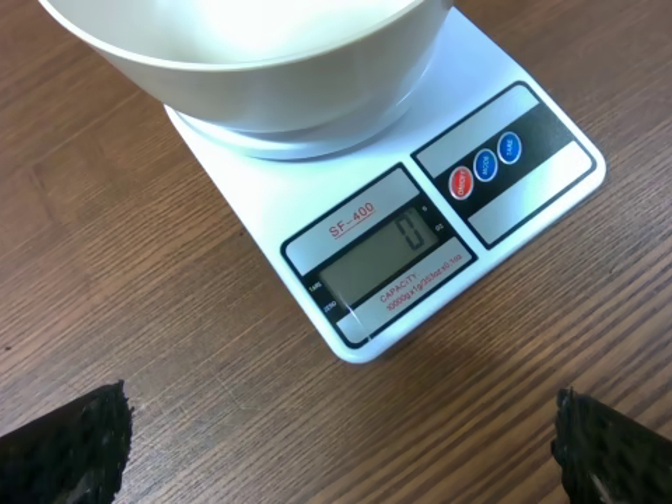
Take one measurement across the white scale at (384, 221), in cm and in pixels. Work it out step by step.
Actual size ≈ 14.9 cm
Edges: (258, 242), (511, 60)
Size in the image = √((511 − 258)² + (242 − 60)²) = 312 px
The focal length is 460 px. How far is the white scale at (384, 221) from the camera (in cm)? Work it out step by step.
Distance = focal length × actual size / size in the image = 460 × 14.9 / 312 = 22.0 cm
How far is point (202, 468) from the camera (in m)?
0.194
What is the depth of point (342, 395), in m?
0.200
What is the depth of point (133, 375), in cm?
20.9
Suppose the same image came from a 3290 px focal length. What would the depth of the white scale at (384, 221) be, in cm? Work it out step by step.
Distance = focal length × actual size / size in the image = 3290 × 14.9 / 312 = 157.1 cm
